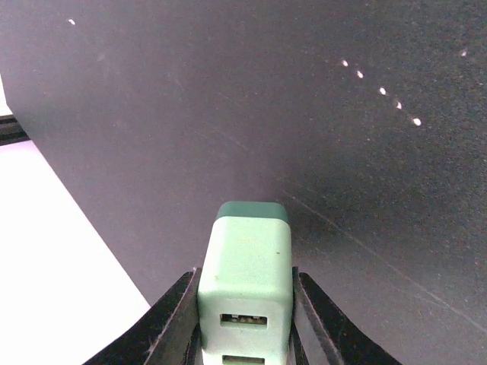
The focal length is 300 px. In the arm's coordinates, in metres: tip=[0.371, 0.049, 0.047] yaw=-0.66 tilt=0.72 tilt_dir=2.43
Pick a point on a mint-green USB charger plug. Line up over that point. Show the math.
Mint-green USB charger plug: pixel (245, 274)
Going straight down, the gripper lands at: (246, 287)
Offset right in the picture ≈ 0.006 m
Offset up in the picture ≈ 0.014 m
Picture right, in the arm's axes = (cos(yaw), sin(yaw)) = (cos(-0.66), sin(-0.66)) = (0.790, -0.613)
Picture up, in the arm's axes = (-sin(yaw), cos(yaw)) = (0.613, 0.790)
Move = offset right × picture right + offset up × picture up = 0.006 × (0.790, -0.613) + 0.014 × (0.613, 0.790) = (0.013, 0.007) m
Goal = tip + move = (0.371, 0.049) + (0.013, 0.007) = (0.384, 0.056) m
Length of the move = √(0.013² + 0.007²) = 0.015 m
Lined up to begin with (within 0.02 m)? 0.015 < 0.02, so yes
